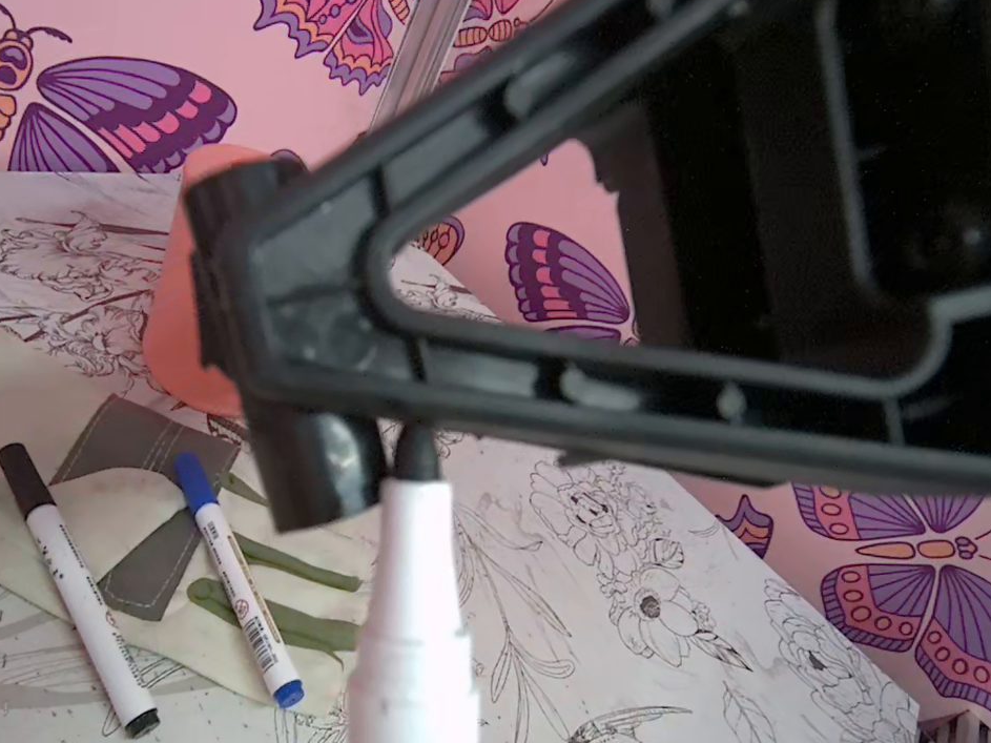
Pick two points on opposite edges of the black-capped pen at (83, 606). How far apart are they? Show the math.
Physical size: about 13.8 cm
Opposite edges: (5, 445), (145, 731)
Size in pixels = sqrt((145 - 5)^2 + (731 - 445)^2) = 318 px
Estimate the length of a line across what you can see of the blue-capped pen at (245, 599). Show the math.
Physical size: about 13.8 cm
Opposite edges: (180, 455), (294, 705)
Size in pixels = sqrt((294 - 180)^2 + (705 - 455)^2) = 275 px
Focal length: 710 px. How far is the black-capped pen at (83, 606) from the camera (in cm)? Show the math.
Depth = focal length * physical size / size in pixels = 710 * 13.8 / 318 = 30.8 cm
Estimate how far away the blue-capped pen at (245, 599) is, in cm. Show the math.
Depth = focal length * physical size / size in pixels = 710 * 13.8 / 275 = 35.6 cm
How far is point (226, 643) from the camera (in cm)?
32.6
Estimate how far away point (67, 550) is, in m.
0.306
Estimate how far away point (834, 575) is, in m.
0.613
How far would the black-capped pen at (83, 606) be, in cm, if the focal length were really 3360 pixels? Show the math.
Depth = focal length * physical size / size in pixels = 3360 * 13.8 / 318 = 145.8 cm
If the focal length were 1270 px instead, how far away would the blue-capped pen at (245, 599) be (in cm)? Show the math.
Depth = focal length * physical size / size in pixels = 1270 * 13.8 / 275 = 63.7 cm
